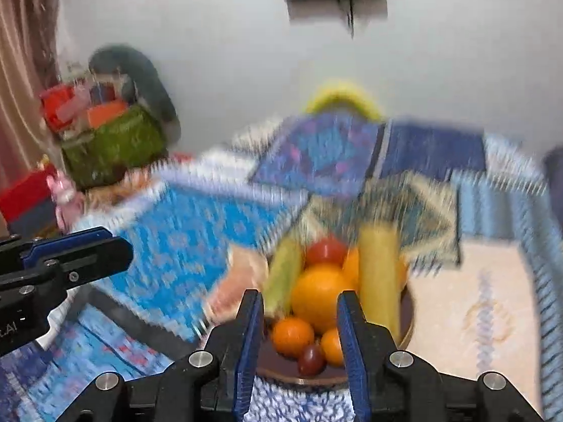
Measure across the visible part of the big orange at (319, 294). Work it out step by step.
Physical size ~ 5.4 cm
Edge pixels: (307, 321), (333, 265)
Size in the image = sqrt((333 - 307)**2 + (321 - 265)**2) = 62 px
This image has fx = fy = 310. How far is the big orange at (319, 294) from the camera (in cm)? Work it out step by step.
Depth = focal length * physical size / size in the image = 310 * 5.4 / 62 = 27.0 cm
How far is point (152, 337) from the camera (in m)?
0.298
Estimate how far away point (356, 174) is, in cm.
53.4
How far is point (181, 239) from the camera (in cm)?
41.9
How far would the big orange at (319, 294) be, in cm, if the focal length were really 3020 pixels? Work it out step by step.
Depth = focal length * physical size / size in the image = 3020 * 5.4 / 62 = 263.0 cm
